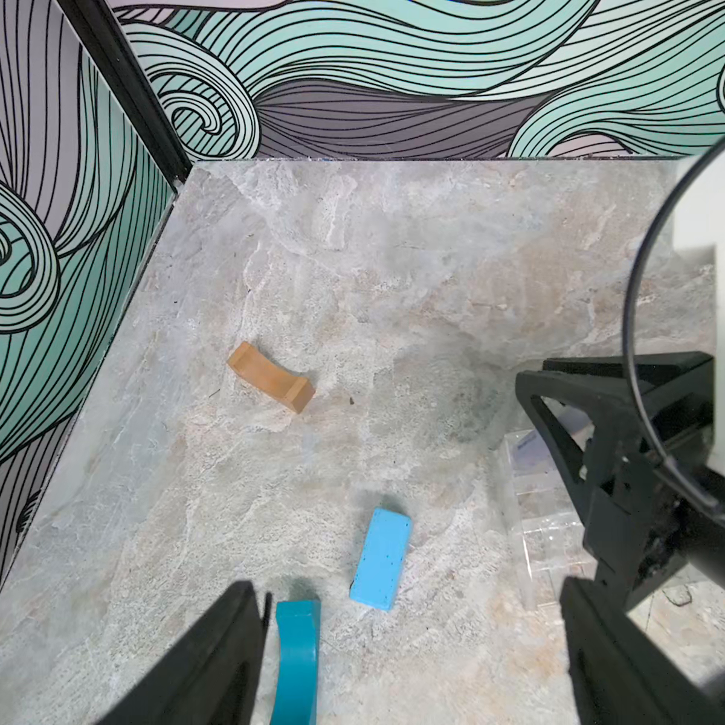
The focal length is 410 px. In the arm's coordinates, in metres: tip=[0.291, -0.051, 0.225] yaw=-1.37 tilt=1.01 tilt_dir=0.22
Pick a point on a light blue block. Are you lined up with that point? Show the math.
Light blue block: pixel (381, 559)
Spot straight below the gripper: (424, 619)
Gap right in the image ≈ -0.027 m
Gap up in the image ≈ 0.032 m
Image right, in the arm's axes = (cos(yaw), sin(yaw)) = (cos(-1.37), sin(-1.37)) = (0.199, -0.980)
Image up, in the arm's axes = (-sin(yaw), cos(yaw)) = (0.980, 0.199)
Move = gap right · image right + gap up · image up = -0.027 · (0.199, -0.980) + 0.032 · (0.980, 0.199) = (0.026, 0.033) m
New position = tip + move = (0.291, -0.051) + (0.026, 0.033) = (0.317, -0.018) m
Distance to move = √(0.026² + 0.033²) = 0.042 m
Lined up (within 0.02 m)? 0.042 ≥ 0.02, so no
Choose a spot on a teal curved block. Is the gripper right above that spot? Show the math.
Teal curved block: pixel (297, 660)
Spot straight below the gripper: (424, 619)
Gap right in the image ≈ -0.083 m
Gap up in the image ≈ -0.022 m
Image right, in the arm's axes = (cos(yaw), sin(yaw)) = (cos(-1.37), sin(-1.37)) = (0.199, -0.980)
Image up, in the arm's axes = (-sin(yaw), cos(yaw)) = (0.980, 0.199)
Move = gap right · image right + gap up · image up = -0.083 · (0.199, -0.980) + (-0.022) · (0.980, 0.199) = (-0.038, 0.077) m
New position = tip + move = (0.291, -0.051) + (-0.038, 0.077) = (0.253, 0.026) m
Distance to move = √((-0.038)² + 0.077²) = 0.086 m
Lined up (within 0.02 m)? 0.086 ≥ 0.02, so no
